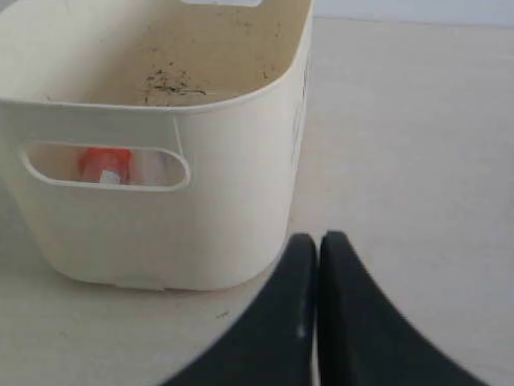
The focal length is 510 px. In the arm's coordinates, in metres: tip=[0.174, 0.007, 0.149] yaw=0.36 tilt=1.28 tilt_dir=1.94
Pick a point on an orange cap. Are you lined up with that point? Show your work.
Orange cap: at (102, 163)
Where the gripper would land if lowered straight down: below the picture
Gap right in the picture ≈ -0.166 m
Gap up in the picture ≈ 0.224 m
Picture right, in the arm's axes = (cos(yaw), sin(yaw)) = (cos(0.36), sin(0.36)) = (0.936, 0.352)
Picture up, in the arm's axes = (-sin(yaw), cos(yaw)) = (-0.352, 0.936)
Move = gap right × picture right + gap up × picture up = -0.166 × (0.936, 0.352) + 0.224 × (-0.352, 0.936) = (-0.234, 0.151) m
Goal = tip + move = (0.174, 0.007) + (-0.234, 0.151) = (-0.060, 0.158) m
Distance to move = √((-0.234)² + 0.151²) = 0.278 m
Lined up (within 0.02 m)? 0.278 ≥ 0.02, so no
